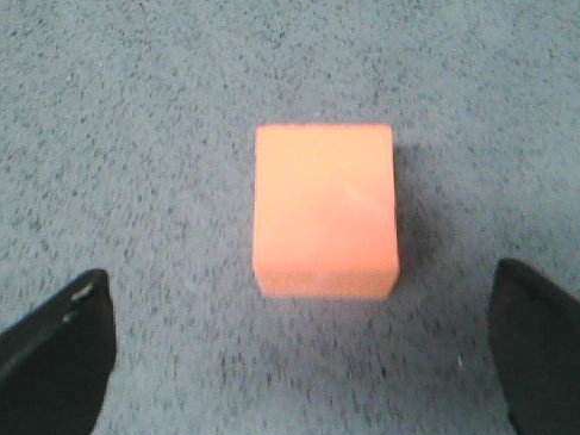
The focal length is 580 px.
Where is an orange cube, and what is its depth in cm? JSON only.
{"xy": [324, 209], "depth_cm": 24.0}
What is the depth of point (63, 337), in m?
0.090
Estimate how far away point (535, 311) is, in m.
0.095
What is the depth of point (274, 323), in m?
0.280
